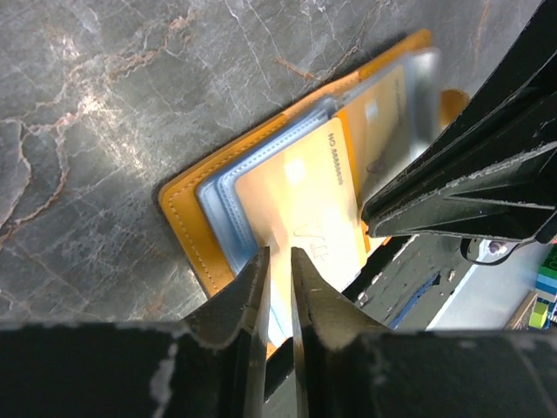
Please tell me the depth of the spot at pixel (319, 56) as seen from the camera.
15.4 centimeters or so.
Given 2 centimeters, is the spot at pixel (79, 348) nearer the camera than that? Write 1 for yes and 0 for no.
0
What distance is the spot at pixel (117, 131) from the camera at?
10.9 centimeters.
Tell me the distance from the viewpoint to the spot at pixel (212, 317).
Estimated at 8.0 centimeters.
I need to know which is nearer the camera, the spot at pixel (167, 196) or the spot at pixel (419, 204).
The spot at pixel (167, 196) is closest.
i need the depth for the spot at pixel (350, 62)
The camera is 16.7 centimeters from the spot at pixel (350, 62).
Straight-line distance, the spot at pixel (350, 62) to the spot at pixel (79, 348)?
Close to 16.2 centimeters.
